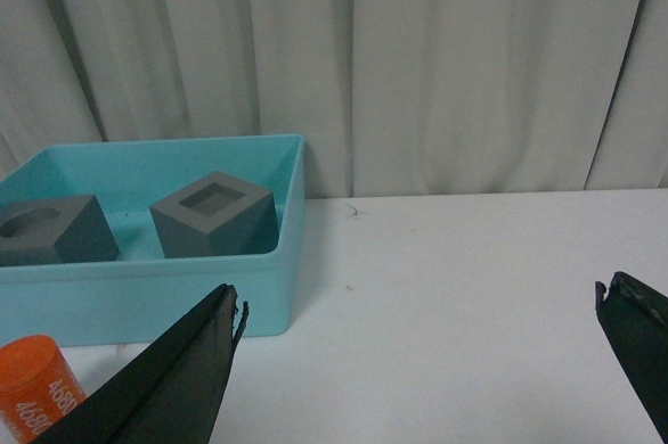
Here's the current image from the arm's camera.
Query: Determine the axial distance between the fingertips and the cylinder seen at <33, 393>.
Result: Around 11.4 centimeters
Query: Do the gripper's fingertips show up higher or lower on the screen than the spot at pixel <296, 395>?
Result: Higher
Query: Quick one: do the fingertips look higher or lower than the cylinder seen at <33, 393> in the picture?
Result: Higher
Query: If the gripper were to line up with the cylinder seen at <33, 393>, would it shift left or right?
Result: Left
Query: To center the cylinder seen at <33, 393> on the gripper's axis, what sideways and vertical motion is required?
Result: 22.9 centimeters to the left and 20.0 centimeters down
